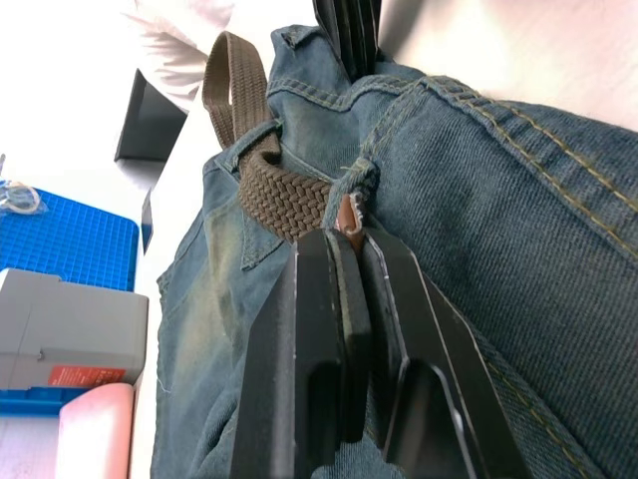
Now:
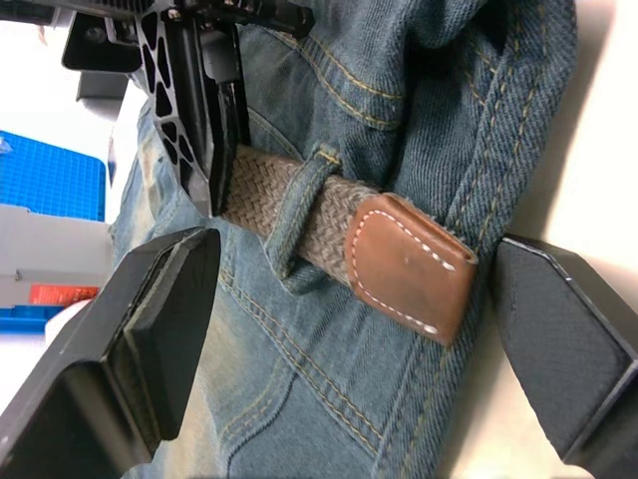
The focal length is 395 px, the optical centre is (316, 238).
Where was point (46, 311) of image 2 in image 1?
[63, 394]
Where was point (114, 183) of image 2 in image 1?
[149, 247]
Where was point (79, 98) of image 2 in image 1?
[117, 158]
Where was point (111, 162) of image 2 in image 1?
[145, 225]
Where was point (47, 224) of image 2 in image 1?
[77, 294]
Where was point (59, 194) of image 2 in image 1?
[90, 258]
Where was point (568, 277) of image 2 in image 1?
on the gripper
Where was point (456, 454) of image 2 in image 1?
out of view
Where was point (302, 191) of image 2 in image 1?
moved
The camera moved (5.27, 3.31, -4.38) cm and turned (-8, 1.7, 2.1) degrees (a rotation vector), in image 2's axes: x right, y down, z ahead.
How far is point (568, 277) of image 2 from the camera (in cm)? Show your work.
In image 1: it moves with the camera, so can't triangulate
Depth by eye ≈ 6.8 cm
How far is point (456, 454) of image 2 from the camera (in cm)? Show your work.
In image 1: out of view, so can't triangulate
Depth by eye ≈ 10.2 cm
